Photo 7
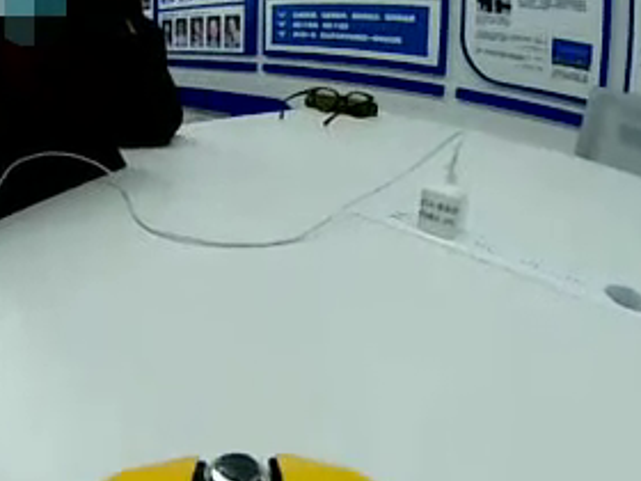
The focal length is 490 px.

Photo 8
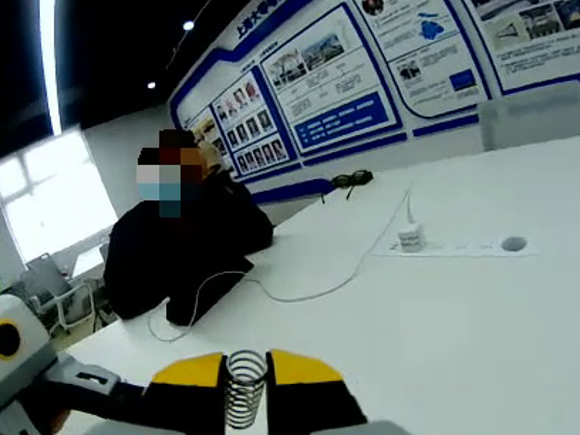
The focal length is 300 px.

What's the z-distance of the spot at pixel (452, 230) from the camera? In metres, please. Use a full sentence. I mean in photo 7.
The z-distance from the camera to the spot at pixel (452, 230) is 0.386 m.
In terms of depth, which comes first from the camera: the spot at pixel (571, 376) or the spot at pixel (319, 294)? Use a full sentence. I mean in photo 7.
Of the spot at pixel (571, 376) and the spot at pixel (319, 294), the one in front from the camera's view is the spot at pixel (571, 376).
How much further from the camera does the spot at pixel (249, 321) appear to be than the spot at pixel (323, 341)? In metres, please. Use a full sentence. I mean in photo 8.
The range offset of the spot at pixel (249, 321) beyond the spot at pixel (323, 341) is 0.106 m.
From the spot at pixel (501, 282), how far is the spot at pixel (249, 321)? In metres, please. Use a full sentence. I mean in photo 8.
Going straight from the spot at pixel (501, 282) to the spot at pixel (249, 321) covers 0.363 m.
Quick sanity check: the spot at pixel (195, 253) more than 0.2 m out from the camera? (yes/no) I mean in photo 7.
Yes.
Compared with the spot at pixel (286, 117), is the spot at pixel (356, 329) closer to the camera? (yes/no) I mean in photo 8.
Yes.
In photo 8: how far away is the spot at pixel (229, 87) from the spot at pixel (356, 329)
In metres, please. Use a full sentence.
The 3D distance between the spot at pixel (356, 329) and the spot at pixel (229, 87) comes to 3.461 m.
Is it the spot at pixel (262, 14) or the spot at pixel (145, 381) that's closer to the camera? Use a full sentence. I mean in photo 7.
The spot at pixel (262, 14) and the spot at pixel (145, 381) differ in depth, and the closer of them is the spot at pixel (145, 381).
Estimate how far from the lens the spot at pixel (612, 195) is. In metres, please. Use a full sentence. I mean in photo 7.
The image puts the spot at pixel (612, 195) at a depth of 0.601 m.
